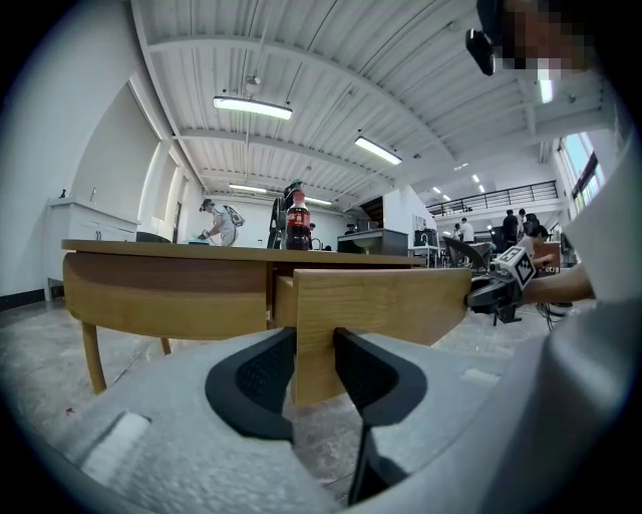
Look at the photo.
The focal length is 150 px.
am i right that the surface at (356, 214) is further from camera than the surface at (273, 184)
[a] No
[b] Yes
[b]
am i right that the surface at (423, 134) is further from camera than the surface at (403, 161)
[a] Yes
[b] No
[b]
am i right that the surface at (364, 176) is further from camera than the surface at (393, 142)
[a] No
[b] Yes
[b]
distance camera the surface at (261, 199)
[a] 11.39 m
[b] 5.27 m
[b]
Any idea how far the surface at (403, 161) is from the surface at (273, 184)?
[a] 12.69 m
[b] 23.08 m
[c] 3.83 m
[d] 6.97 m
[c]
